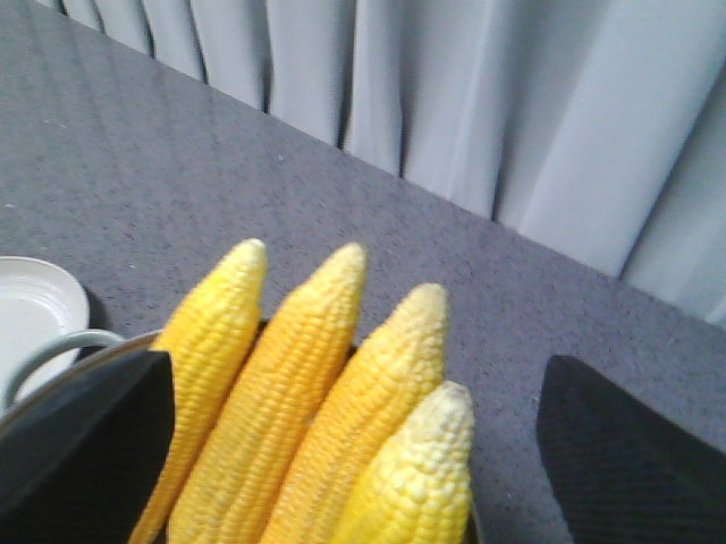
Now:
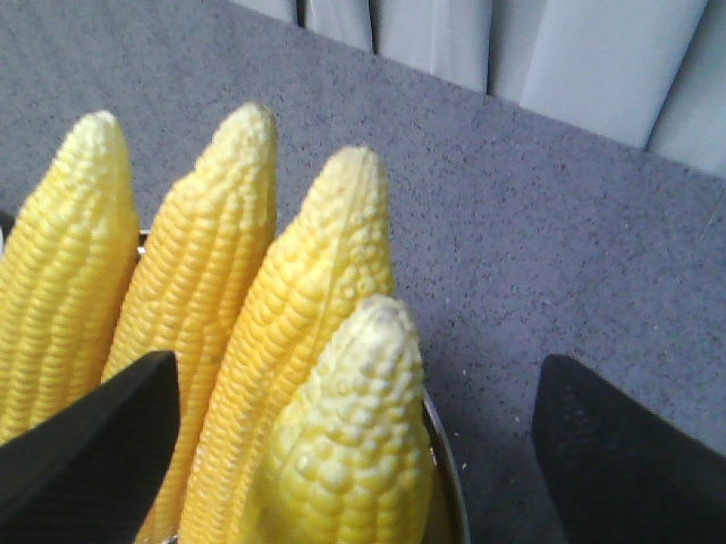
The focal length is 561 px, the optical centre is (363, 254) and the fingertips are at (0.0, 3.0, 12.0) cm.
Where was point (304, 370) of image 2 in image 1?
[384, 428]
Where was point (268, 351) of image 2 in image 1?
[359, 414]
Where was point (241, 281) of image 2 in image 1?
[332, 363]
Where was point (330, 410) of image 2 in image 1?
[418, 451]
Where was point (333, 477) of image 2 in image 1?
[416, 493]
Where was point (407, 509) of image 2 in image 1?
[457, 520]
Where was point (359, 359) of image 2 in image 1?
[439, 419]
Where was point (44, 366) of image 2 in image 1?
[180, 416]
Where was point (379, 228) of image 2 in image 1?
[442, 336]
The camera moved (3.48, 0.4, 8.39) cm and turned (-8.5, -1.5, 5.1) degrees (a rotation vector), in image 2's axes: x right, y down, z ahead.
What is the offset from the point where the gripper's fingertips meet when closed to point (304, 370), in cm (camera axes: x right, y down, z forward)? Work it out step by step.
In image 1: (384, 428)
Lens distortion: small
With the camera's turn undone = (384, 428) rotated by (8.5, 1.5, -5.1) degrees = (409, 337)
Shift in x = 409 - 304 = 105 px
Pixels from centre = 409 - 363 = 46 px
Depth = (focal length * move right - pixels from centre * move ahead) / shift = (561 * 3.48 - 46 * 8.39) / 105 = (1952.28 - 385.94) / 105 = 1566.34 / 105 = 14.9 cm
Right of the camera = (x - centre x) * depth / focal length = (304 - 363) * 14.9 / 561 = -1.6 cm
Down from the camera = (y - centre y) * depth / focal length = (370 - 254) * 14.9 / 561 = 3.1 cm
Offset = (right, down, depth) - fingertips = (-1.6, 3.1, 14.9) - (0.0, 3.0, 12.0) = (-1.6, 0.1, 2.9) cm
If I closed now, would that point be between the fingertips? no
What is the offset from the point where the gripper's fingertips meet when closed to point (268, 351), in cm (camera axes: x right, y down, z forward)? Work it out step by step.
In image 1: (359, 414)
Lens distortion: small
With the camera's turn undone = (359, 414) rotated by (8.5, 1.5, -5.1) degrees = (384, 326)
Shift in x = 384 - 268 = 116 px
Pixels from centre = 384 - 363 = 21 px
Depth = (focal length * move right - pixels from centre * move ahead) / shift = (561 * 3.48 - 21 * 8.39) / 116 = (1952.28 - 176.19) / 116 = 1776.09 / 116 = 15.3 cm
Right of the camera = (x - centre x) * depth / focal length = (268 - 363) * 15.3 / 561 = -2.6 cm
Down from the camera = (y - centre y) * depth / focal length = (351 - 254) * 15.3 / 561 = 2.6 cm
Offset = (right, down, depth) - fingertips = (-2.6, 2.6, 15.3) - (0.0, 3.0, 12.0) = (-2.6, -0.4, 3.3) cm
If I closed now, would that point be between the fingertips? no
